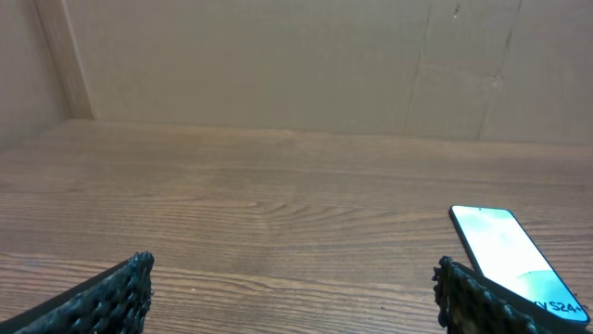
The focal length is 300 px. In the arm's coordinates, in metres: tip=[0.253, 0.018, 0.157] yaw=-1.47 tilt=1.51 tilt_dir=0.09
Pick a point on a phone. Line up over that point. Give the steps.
Phone: at (507, 259)
Going straight down, the gripper lands: below the image
Gap right in the image ≈ 0.226 m
Gap up in the image ≈ 0.157 m
Image right, in the arm's axes = (cos(yaw), sin(yaw)) = (cos(-1.47), sin(-1.47)) = (0.101, -0.995)
Image up, in the arm's axes = (-sin(yaw), cos(yaw)) = (0.995, 0.101)
Move = gap right × image right + gap up × image up = 0.226 × (0.101, -0.995) + 0.157 × (0.995, 0.101) = (0.179, -0.209) m
New position = tip + move = (0.253, 0.018) + (0.179, -0.209) = (0.432, -0.191) m
Length of the move = √(0.179² + (-0.209)²) = 0.275 m
Lined up before moving (within 0.02 m)? 0.275 ≥ 0.02, so no
